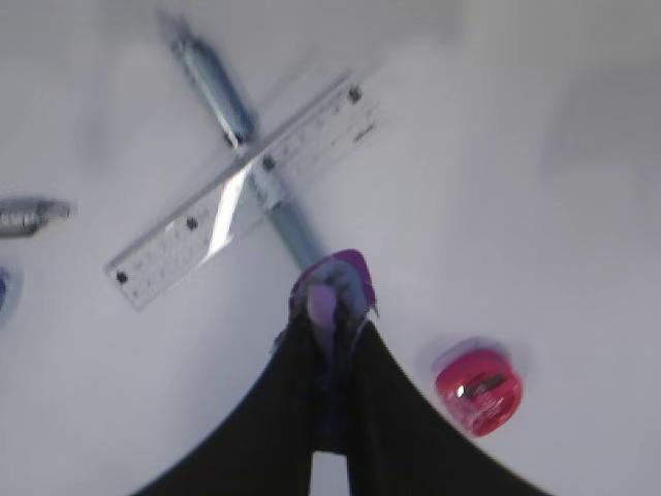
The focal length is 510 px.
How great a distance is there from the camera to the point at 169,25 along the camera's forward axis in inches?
9.23

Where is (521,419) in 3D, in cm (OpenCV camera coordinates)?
(10.6, 10.7, 28.6)

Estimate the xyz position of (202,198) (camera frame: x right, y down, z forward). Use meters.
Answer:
(-0.065, -0.015, 0.253)

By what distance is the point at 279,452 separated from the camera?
0.07 meters

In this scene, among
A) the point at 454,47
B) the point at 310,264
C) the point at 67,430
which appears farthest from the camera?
the point at 67,430

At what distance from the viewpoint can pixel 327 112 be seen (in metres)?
0.23

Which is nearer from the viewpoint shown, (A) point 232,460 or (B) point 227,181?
(A) point 232,460

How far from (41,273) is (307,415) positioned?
0.771 ft

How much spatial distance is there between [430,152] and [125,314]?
182 mm

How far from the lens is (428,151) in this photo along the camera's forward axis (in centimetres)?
24.8

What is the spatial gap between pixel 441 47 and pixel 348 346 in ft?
0.58

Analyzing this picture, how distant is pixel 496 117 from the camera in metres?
0.24

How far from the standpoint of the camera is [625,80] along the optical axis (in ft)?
0.78

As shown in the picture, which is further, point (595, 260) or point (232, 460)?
point (595, 260)

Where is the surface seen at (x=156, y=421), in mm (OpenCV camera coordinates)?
(-100, 109, 290)

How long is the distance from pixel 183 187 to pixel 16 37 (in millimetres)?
101

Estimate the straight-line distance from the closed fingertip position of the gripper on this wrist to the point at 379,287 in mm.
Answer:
149

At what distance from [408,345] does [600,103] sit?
6.02 inches

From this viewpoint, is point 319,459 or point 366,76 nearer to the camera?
point 366,76

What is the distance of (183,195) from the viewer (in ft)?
0.84

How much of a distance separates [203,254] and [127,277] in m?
0.04

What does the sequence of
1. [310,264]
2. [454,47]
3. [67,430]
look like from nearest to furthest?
[454,47], [310,264], [67,430]

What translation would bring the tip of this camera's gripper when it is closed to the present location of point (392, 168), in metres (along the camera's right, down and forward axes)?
(0.031, -0.055, 0.130)

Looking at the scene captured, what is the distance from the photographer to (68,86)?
0.799 ft

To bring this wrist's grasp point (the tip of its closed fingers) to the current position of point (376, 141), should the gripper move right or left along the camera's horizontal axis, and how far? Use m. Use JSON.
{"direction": "right", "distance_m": 0.023}

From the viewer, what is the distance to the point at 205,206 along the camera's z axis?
25.4 centimetres

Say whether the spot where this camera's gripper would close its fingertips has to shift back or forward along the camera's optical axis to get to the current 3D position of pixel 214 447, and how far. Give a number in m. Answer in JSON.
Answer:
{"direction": "back", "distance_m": 0.051}
